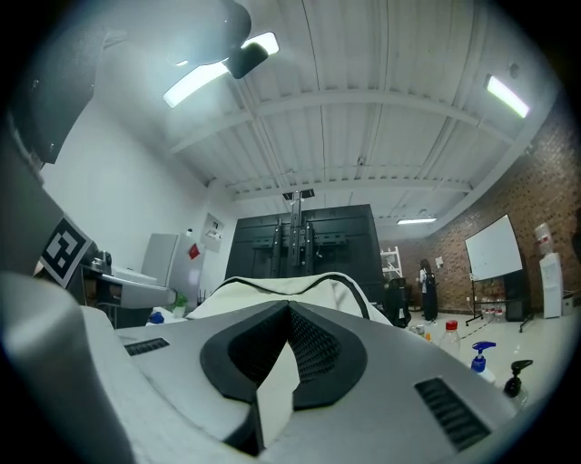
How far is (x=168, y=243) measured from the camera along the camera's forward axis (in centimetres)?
124.8

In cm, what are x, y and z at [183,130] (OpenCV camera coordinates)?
(-157.2, -152.6, 143.8)

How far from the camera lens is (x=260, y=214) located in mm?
3742

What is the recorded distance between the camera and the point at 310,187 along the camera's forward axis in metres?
2.573

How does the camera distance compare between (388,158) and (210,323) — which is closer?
(210,323)

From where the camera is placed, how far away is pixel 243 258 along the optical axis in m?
1.120

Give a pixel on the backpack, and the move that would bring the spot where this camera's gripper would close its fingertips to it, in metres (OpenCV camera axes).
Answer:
[273, 290], offset (-0.028, 0.071, 0.174)

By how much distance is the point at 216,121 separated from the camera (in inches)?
53.59

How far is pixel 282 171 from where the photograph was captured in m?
2.342

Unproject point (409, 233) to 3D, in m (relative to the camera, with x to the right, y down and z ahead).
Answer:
(4.071, 0.021, 3.793)

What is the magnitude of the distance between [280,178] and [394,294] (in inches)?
115.40

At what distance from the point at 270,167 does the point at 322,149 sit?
3.032 feet

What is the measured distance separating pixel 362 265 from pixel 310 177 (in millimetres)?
2043

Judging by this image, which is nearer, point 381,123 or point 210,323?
point 210,323

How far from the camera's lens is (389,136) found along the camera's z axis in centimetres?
146.3

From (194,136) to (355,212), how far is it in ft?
7.171

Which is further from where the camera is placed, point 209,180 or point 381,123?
point 209,180

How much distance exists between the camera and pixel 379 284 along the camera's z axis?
0.736m
